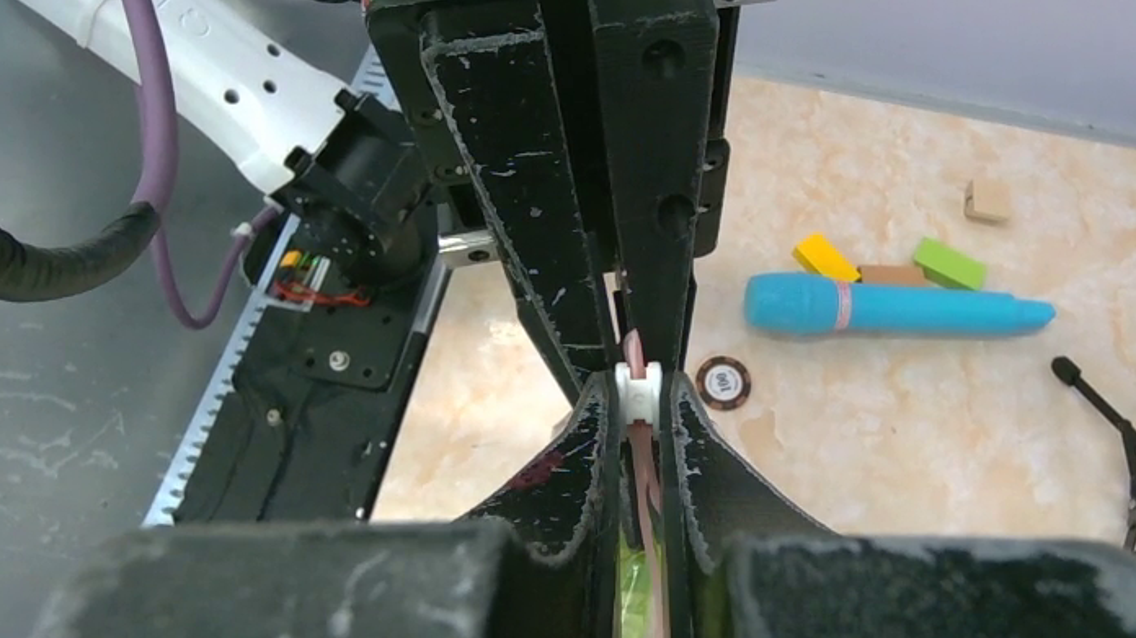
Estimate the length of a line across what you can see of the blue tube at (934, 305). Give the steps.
True span ≈ 23.8 cm
Endpoints: (744, 302), (1053, 307)
Span in pixels = √((1053 - 744)² + (307 - 302)²) = 309 px
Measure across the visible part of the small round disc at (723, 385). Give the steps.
True span ≈ 3.8 cm
Endpoints: (723, 356), (723, 408)
Span in pixels = 408 - 356 = 52 px
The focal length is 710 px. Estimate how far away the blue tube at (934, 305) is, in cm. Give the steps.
Depth = focal length × true span / span in pixels = 710 × 23.8 / 309 = 54.7 cm
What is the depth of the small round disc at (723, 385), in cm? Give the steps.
Depth = focal length × true span / span in pixels = 710 × 3.8 / 52 = 51.9 cm
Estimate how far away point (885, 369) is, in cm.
52.2
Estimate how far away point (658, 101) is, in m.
0.127
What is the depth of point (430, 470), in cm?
46.7
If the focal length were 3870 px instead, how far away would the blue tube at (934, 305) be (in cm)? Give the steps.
Depth = focal length × true span / span in pixels = 3870 × 23.8 / 309 = 298.1 cm
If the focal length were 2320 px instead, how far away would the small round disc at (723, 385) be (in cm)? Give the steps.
Depth = focal length × true span / span in pixels = 2320 × 3.8 / 52 = 169.5 cm
